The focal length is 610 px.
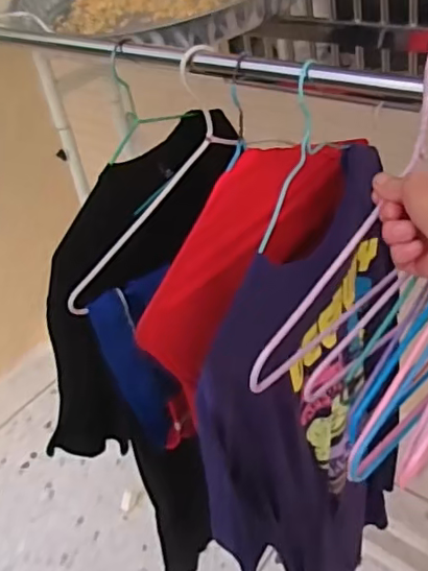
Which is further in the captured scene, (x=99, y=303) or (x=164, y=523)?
(x=164, y=523)

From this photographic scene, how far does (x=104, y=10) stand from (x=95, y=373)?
56.6 centimetres

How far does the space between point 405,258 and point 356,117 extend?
35.99 inches

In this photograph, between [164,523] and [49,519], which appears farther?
[49,519]

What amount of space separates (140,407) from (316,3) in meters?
0.884

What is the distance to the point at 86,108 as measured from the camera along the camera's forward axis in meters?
1.206

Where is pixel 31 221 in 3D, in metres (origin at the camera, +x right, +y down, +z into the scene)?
(-0.599, -0.219, 2.066)

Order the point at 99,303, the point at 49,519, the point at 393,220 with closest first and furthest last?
1. the point at 393,220
2. the point at 99,303
3. the point at 49,519

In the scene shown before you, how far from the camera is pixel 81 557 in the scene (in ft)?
5.431

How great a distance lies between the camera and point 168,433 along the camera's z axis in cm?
78.1

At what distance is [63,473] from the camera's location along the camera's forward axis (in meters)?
1.815

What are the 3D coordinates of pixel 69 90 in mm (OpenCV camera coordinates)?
(-281, -382, 1173)

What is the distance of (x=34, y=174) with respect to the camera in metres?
2.022

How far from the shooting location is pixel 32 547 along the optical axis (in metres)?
1.703

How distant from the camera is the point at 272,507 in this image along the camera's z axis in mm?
689

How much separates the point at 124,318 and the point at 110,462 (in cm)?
121.1

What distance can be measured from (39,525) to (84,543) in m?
0.141

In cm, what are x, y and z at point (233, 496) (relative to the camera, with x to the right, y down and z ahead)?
(2.0, 19.3, 61.2)

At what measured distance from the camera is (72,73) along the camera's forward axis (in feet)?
3.791

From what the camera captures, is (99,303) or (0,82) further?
(0,82)

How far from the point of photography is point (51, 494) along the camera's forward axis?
178.9cm

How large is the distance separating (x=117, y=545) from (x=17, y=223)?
0.997m

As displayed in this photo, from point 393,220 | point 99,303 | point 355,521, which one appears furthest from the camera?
point 355,521
